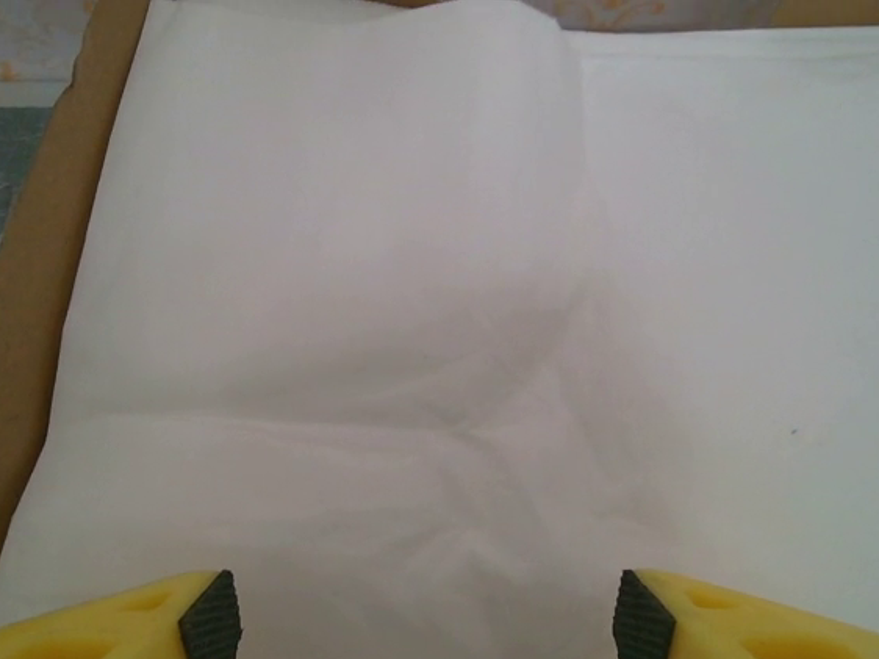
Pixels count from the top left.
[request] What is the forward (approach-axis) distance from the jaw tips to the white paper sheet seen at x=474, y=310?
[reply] 0.041 m.
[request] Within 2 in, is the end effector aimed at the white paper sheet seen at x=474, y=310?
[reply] Yep.
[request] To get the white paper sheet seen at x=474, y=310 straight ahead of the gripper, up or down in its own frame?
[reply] Up.
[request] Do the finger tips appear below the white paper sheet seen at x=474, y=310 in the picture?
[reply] Yep.
